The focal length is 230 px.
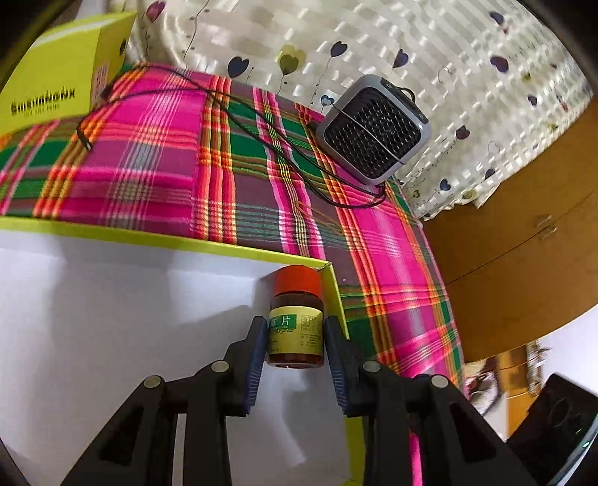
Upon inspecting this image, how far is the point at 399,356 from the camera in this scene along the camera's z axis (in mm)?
195

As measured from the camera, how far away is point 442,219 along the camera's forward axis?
2.910 feet

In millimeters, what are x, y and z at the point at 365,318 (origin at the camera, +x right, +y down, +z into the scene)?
(61, 49, 191)

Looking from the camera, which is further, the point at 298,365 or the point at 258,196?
the point at 258,196

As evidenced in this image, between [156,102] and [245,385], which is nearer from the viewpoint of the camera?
[245,385]

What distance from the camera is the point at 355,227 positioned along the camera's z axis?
0.242 m

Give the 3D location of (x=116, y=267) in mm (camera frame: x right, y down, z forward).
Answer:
(-100, 3, 98)

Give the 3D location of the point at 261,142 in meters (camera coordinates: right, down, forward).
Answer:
(-0.038, -0.128, 0.221)

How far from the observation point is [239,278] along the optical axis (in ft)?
0.453

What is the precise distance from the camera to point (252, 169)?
19.6cm

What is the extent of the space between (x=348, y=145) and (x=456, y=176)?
710 mm

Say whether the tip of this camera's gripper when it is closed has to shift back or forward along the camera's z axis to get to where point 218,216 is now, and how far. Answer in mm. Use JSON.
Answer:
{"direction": "forward", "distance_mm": 25}

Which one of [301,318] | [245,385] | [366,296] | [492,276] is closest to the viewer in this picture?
[245,385]

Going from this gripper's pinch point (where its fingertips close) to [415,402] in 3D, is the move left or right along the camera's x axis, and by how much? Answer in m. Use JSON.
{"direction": "right", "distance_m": 0.042}

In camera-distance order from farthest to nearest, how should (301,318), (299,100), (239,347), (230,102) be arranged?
(299,100), (230,102), (301,318), (239,347)

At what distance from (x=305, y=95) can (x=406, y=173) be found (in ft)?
1.608

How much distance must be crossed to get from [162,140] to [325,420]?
255mm

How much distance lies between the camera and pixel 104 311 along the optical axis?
87 millimetres

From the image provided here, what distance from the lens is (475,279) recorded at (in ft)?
2.529

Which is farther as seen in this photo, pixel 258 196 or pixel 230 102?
pixel 230 102

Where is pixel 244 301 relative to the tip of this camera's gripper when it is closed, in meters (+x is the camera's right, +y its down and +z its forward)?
(-0.031, -0.011, 0.004)

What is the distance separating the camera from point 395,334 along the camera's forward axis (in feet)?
0.676

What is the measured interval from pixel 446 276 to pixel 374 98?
946 millimetres

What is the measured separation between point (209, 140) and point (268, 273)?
144mm

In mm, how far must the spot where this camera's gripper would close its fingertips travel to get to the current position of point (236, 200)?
102

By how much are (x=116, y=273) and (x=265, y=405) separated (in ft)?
0.371

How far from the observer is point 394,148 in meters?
0.242
